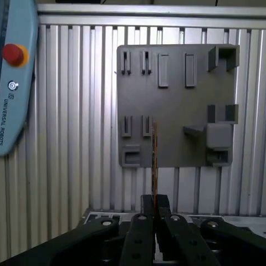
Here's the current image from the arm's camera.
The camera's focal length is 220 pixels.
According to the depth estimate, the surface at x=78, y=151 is 0.403 m from the camera.
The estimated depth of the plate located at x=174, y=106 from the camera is 0.387 m.
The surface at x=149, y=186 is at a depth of 0.405 m.
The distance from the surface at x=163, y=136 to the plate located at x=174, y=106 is 0.056 m.
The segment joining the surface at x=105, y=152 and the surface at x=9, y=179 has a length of 0.189 m.
